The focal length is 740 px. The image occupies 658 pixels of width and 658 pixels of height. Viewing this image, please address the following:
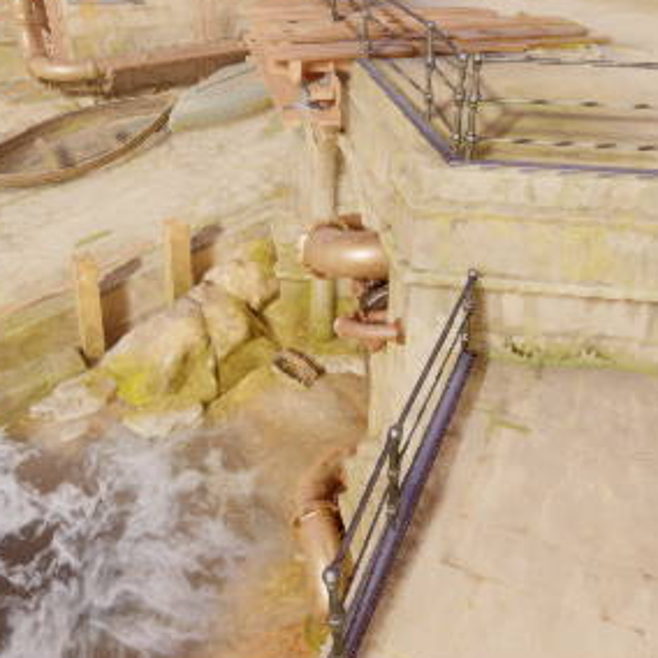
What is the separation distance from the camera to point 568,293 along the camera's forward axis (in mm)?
6769

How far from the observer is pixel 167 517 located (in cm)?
1236

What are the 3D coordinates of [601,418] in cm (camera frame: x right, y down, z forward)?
(242, 74, 672)

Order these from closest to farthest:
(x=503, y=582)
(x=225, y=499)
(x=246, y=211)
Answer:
(x=503, y=582)
(x=225, y=499)
(x=246, y=211)

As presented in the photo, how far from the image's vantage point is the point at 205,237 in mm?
15042

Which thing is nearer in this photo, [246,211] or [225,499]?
[225,499]

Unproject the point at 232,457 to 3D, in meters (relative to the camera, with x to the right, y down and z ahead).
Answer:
(-1.61, 2.06, 12.94)

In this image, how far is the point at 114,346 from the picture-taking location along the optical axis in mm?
14420

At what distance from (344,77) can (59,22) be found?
12451mm

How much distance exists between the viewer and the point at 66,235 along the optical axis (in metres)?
16.1

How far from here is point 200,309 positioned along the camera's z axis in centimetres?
1423

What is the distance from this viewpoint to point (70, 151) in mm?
18579

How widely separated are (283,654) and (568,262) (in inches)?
244

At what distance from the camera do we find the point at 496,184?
646 cm

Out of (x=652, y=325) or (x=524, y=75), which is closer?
(x=652, y=325)

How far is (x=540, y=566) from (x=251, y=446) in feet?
26.3

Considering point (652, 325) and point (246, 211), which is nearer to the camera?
point (652, 325)

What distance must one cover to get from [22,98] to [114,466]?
11600mm

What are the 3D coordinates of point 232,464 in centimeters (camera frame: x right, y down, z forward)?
(-160, 215, 1283)

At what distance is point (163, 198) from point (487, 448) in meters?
12.2

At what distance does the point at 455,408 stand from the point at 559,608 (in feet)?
6.34

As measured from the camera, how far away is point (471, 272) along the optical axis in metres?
6.72

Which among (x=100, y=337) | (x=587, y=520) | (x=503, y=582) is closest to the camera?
(x=503, y=582)
